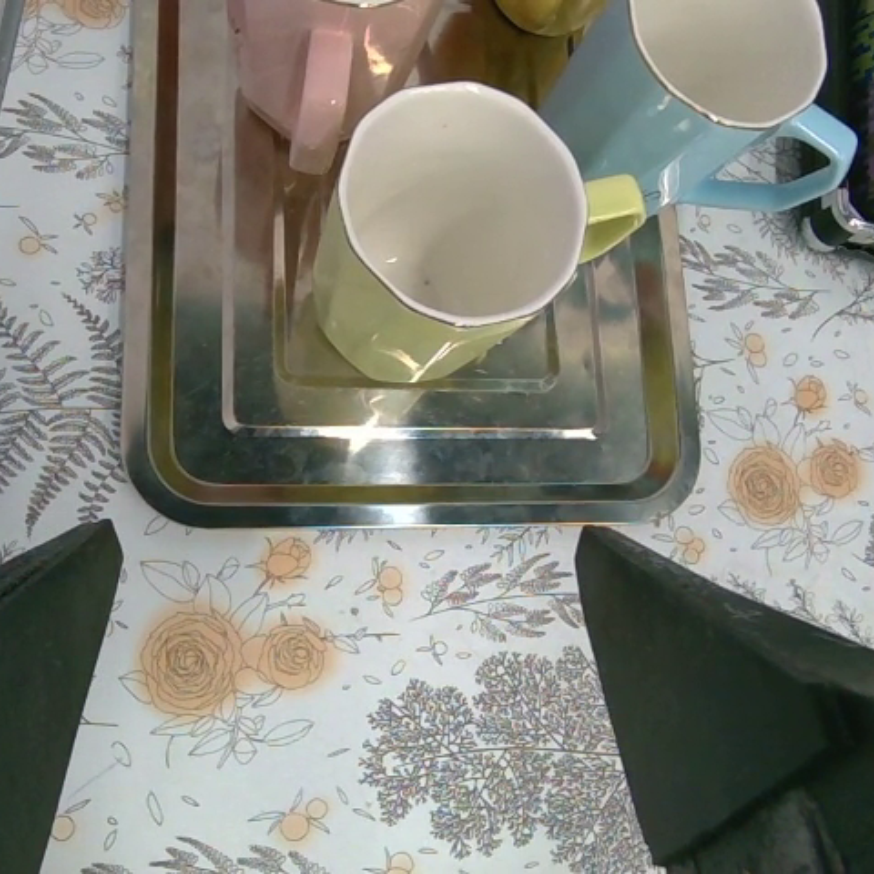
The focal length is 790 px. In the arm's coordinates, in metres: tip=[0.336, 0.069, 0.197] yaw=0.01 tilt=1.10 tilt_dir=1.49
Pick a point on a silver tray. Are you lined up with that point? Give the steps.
Silver tray: pixel (268, 437)
Going straight down, the gripper lands at: (270, 586)
Offset right in the picture ≈ -0.003 m
Offset up in the picture ≈ 0.062 m
Picture right, in the arm's axes = (cos(yaw), sin(yaw)) = (cos(0.01), sin(0.01)) = (1.000, 0.010)
Picture up, in the arm's axes = (-sin(yaw), cos(yaw)) = (-0.010, 1.000)
Move = offset right × picture right + offset up × picture up = -0.003 × (1.000, 0.010) + 0.062 × (-0.010, 1.000) = (-0.004, 0.062) m
Target = tip + move = (0.336, 0.069) + (-0.004, 0.062) = (0.332, 0.131) m
Distance to move = √((-0.004)² + 0.062²) = 0.062 m
Lined up (within 0.02 m)? 0.062 ≥ 0.02, so no
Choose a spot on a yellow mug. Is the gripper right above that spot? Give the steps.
Yellow mug: pixel (467, 223)
Going straight down, the gripper lands at: (270, 586)
Offset right in the picture ≈ 0.069 m
Offset up in the picture ≈ 0.142 m
Picture right, in the arm's axes = (cos(yaw), sin(yaw)) = (cos(0.01), sin(0.01)) = (1.000, 0.010)
Picture up, in the arm's axes = (-sin(yaw), cos(yaw)) = (-0.010, 1.000)
Move = offset right × picture right + offset up × picture up = 0.069 × (1.000, 0.010) + 0.142 × (-0.010, 1.000) = (0.068, 0.143) m
Target = tip + move = (0.336, 0.069) + (0.068, 0.143) = (0.404, 0.212) m
Distance to move = √(0.068² + 0.143²) = 0.158 m
Lined up (within 0.02 m)? 0.158 ≥ 0.02, so no
